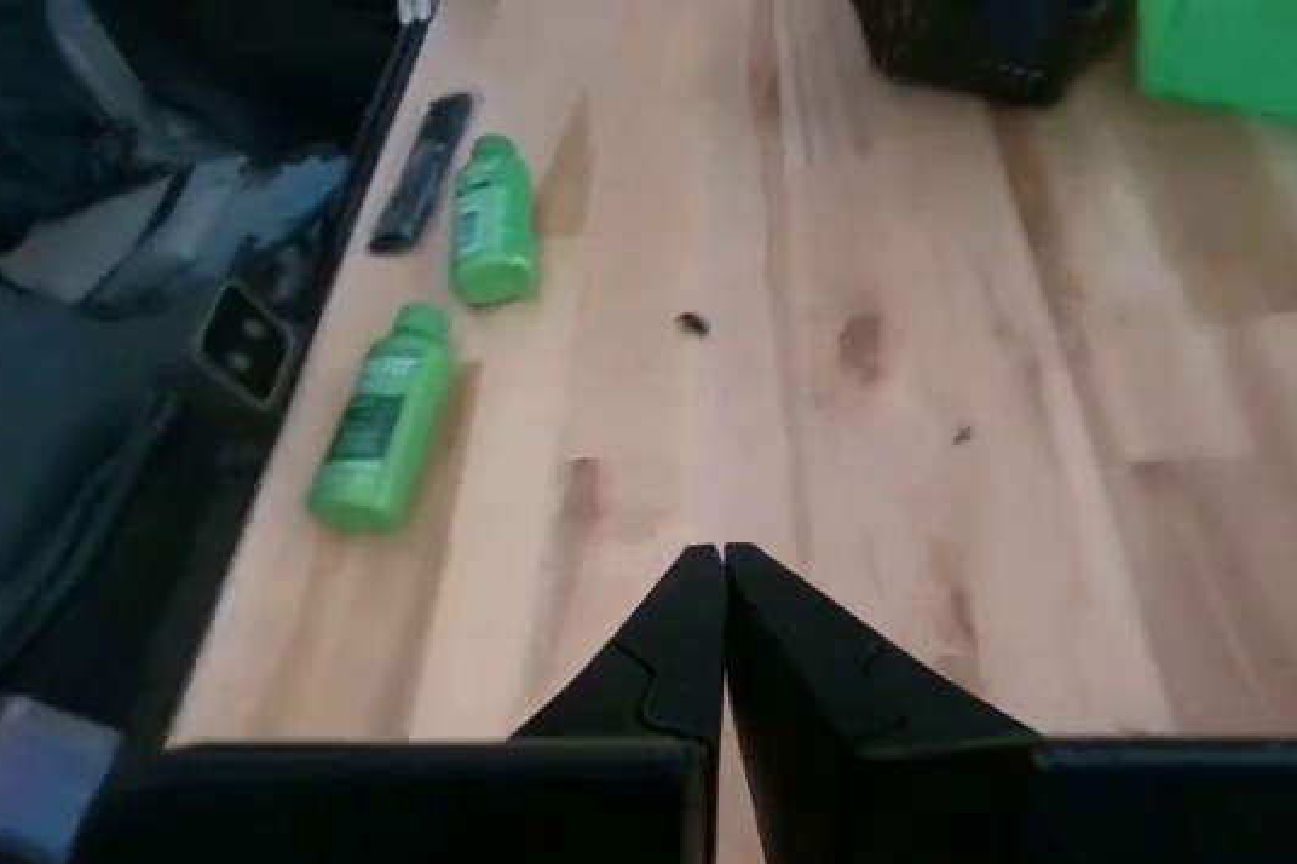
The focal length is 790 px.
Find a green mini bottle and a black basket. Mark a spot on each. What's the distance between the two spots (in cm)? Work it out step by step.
Green mini bottle: at (381, 448), depth ≈ 29.5 cm
Black basket: at (1005, 49), depth ≈ 32.3 cm
Difference across the image ≈ 29.7 cm
Depth difference = 32.3 - 29.5 = 2.8 cm
Distance = sqrt(difference across the image^2 + depth difference^2) = sqrt(29.7^2 + 2.8^2) = 29.8 cm
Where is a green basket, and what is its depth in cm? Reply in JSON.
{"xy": [1295, 59], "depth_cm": 26.8}
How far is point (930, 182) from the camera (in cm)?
33.1
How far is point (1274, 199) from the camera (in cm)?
28.3
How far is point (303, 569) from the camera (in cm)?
30.0
